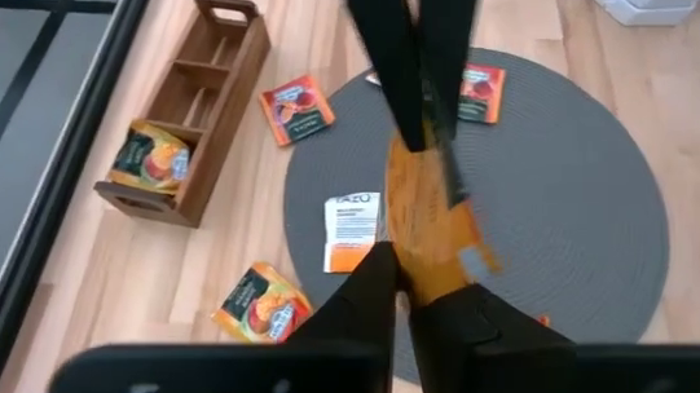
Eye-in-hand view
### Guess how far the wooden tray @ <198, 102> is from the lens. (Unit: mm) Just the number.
472

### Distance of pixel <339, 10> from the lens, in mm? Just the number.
527

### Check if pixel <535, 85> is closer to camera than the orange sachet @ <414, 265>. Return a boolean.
False

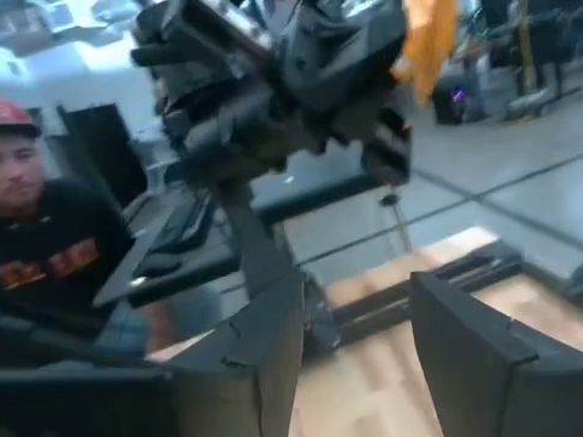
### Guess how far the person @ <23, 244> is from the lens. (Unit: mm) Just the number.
1050

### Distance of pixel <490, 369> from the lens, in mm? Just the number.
63

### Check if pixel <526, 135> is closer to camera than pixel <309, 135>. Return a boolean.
False

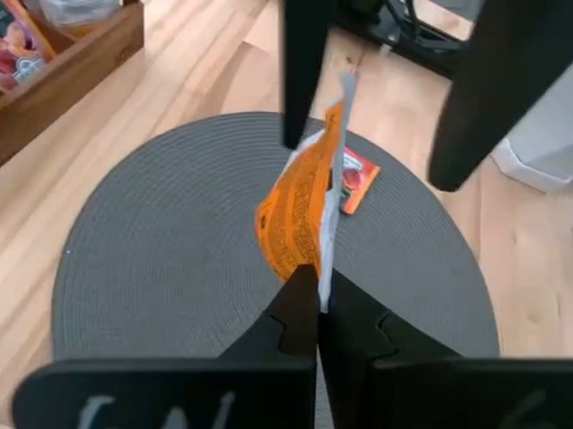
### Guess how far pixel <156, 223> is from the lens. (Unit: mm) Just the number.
309

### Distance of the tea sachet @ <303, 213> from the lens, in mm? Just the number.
113

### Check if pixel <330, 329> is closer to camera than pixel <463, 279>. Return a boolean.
True

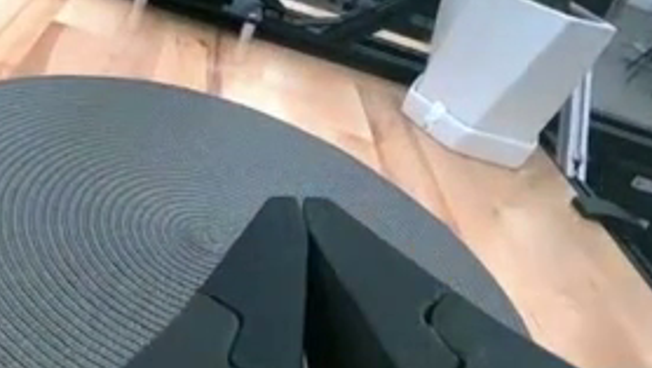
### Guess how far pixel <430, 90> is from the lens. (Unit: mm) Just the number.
682

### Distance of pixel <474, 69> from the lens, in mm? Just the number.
646

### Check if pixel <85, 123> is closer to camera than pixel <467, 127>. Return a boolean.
True

